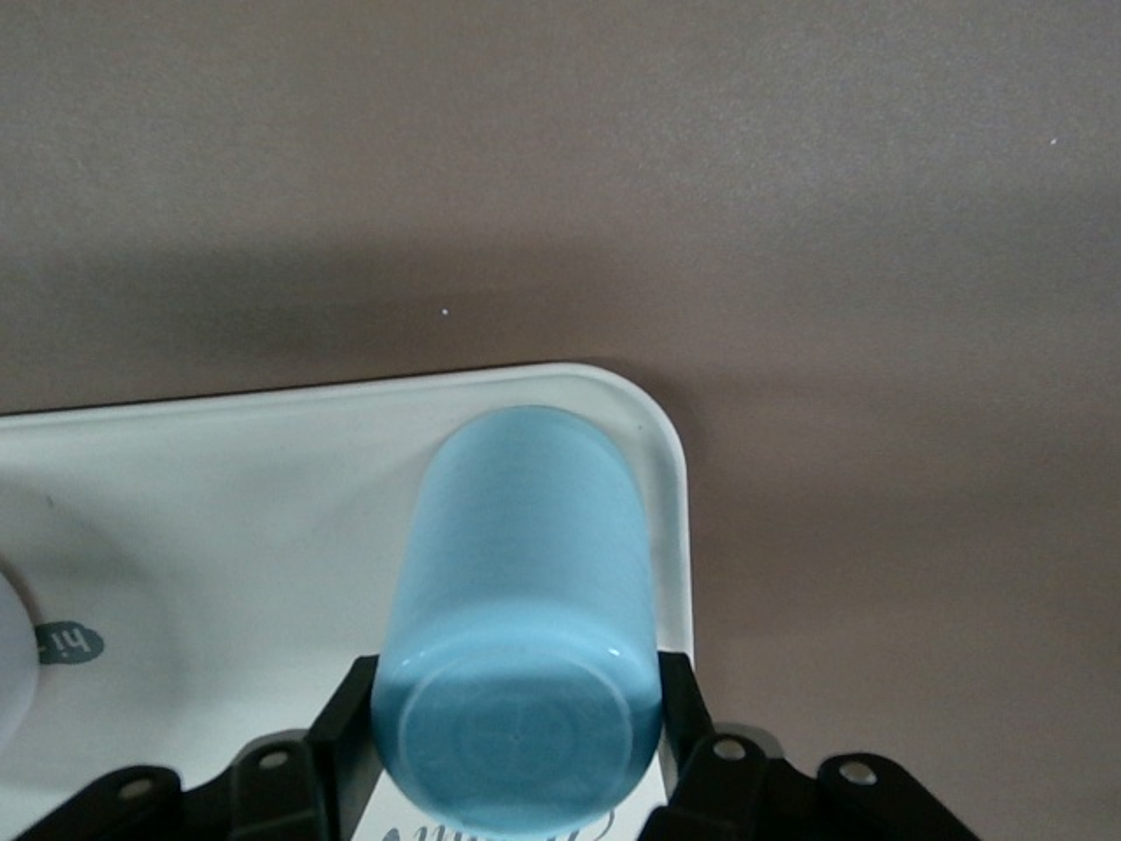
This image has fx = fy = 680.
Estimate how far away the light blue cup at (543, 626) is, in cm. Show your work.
True span ~ 5.6 cm
Endpoints: (394, 592), (657, 653)
Span in pixels = sqrt((657 - 394)**2 + (653 - 592)**2) = 270 px
Depth = focal length * true span / span in pixels = 680 * 5.6 / 270 = 14.1 cm
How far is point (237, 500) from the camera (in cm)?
20.3
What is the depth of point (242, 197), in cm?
17.8
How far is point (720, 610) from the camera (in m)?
0.219
